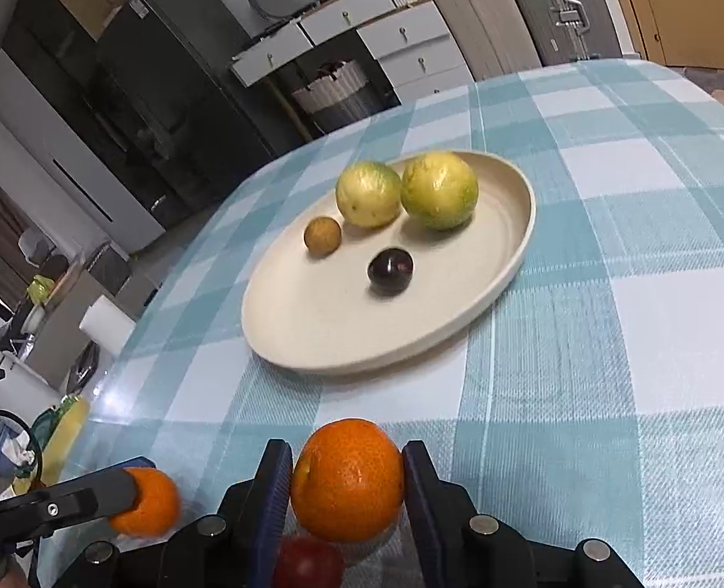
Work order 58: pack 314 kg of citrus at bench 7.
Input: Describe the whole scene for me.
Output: A gripper is at an orange fruit above a table covered with a checked cloth. Beyond it is a cream plate with two yellow-green fruits, a small brown round item and a dark, shiny one. Cabinets with white drawers and a tall dark appliance stand in the background.
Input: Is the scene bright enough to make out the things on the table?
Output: Yes, it is well lit.
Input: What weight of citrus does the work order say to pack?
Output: 314 kg
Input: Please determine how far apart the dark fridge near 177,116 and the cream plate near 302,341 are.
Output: 216.6 centimeters
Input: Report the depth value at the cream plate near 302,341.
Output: 23.2 centimeters
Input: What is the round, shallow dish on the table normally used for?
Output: Holding or serving food
